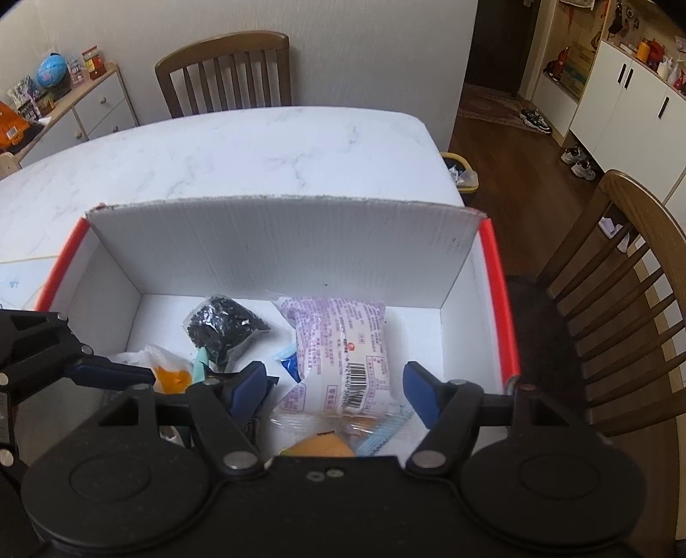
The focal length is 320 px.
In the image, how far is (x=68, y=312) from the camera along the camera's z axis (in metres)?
0.164

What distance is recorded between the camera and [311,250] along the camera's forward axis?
0.672ft

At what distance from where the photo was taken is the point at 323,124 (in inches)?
16.06

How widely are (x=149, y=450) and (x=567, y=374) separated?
0.725 m

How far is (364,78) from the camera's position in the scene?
92.4 cm

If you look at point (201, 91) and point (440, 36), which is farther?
point (201, 91)

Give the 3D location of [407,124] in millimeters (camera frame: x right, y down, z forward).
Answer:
(103, -246, 411)

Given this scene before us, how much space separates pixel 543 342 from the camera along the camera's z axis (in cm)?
57.0

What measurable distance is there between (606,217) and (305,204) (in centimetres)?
204.8

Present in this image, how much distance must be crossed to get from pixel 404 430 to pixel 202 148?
426mm

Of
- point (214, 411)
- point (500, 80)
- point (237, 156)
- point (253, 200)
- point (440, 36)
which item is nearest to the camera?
point (214, 411)

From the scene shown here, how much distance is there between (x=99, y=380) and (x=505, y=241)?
4.882 ft

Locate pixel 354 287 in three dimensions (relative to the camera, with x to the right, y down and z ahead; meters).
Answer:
(0.013, -0.005, 0.236)

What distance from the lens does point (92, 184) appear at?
0.372 meters

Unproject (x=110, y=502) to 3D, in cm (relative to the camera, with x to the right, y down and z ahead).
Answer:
(-3.7, 3.4, 3.4)

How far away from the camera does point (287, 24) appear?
74.0cm

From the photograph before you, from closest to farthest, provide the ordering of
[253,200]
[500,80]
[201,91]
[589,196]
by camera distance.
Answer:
1. [253,200]
2. [201,91]
3. [589,196]
4. [500,80]

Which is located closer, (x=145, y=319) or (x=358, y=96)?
(x=145, y=319)

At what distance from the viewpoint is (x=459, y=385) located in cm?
9.8

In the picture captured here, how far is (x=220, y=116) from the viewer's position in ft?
1.438

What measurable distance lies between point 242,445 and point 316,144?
393 mm

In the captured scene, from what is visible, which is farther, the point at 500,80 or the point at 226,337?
the point at 500,80

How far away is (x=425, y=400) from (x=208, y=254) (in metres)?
0.174
